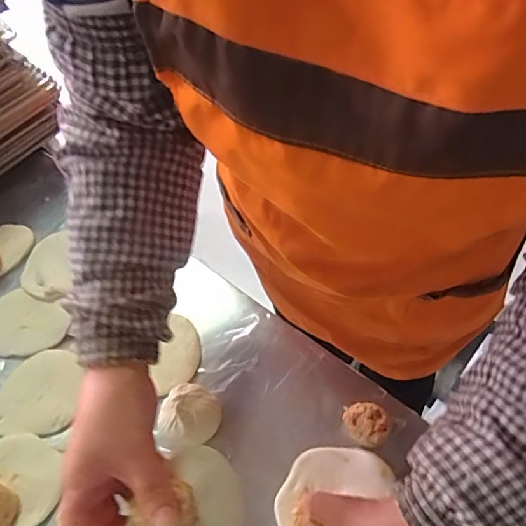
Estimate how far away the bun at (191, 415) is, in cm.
44.1
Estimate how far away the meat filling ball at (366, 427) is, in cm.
44.1
